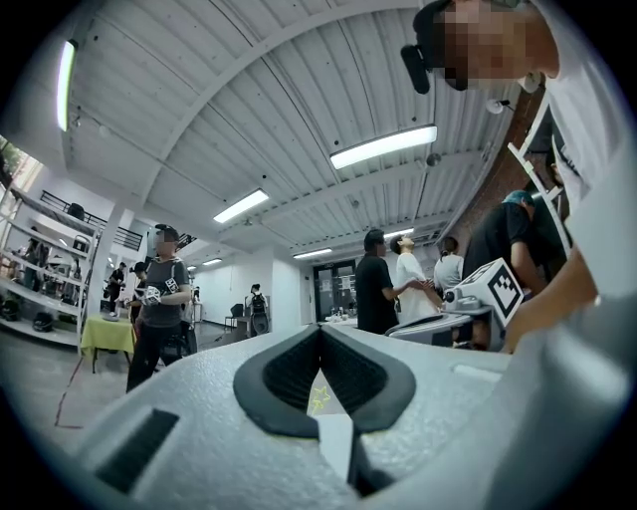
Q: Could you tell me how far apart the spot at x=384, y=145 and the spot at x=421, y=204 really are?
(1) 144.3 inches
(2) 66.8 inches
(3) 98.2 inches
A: 3
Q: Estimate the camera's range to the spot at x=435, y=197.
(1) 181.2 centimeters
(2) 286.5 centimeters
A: 2
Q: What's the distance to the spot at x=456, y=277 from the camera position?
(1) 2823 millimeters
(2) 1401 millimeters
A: 2
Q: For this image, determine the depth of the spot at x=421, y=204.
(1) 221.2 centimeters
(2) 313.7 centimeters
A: 2
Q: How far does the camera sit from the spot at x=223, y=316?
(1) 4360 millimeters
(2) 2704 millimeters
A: 1
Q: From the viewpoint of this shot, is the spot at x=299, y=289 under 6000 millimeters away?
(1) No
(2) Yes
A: 2
